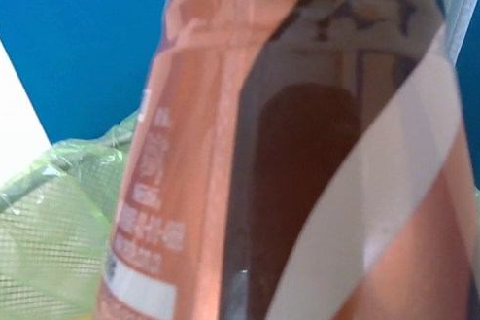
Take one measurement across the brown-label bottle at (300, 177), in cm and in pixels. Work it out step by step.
True size ≈ 5.3 cm
Edges: (126, 177), (470, 177)
Apparent size = 470 - 126 = 344 px
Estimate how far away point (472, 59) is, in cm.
25.2
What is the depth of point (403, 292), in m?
0.051
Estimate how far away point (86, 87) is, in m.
0.248
